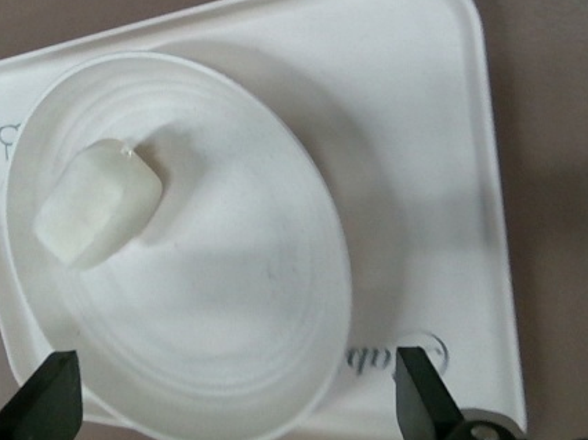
**Question:** If the robot turns its camera a little to the left, does the tray located at (424, 133) move toward the middle of the view?
**Answer:** No.

**Question:** Measuring sideways from the bun, which edge of the frame, right or left, could a ruler reach in the shortest distance?
**Answer:** Left.

**Question:** To tow the bun closer to the centre of the photo, which side of it should the rope be tied to, left or right?
**Answer:** Right.

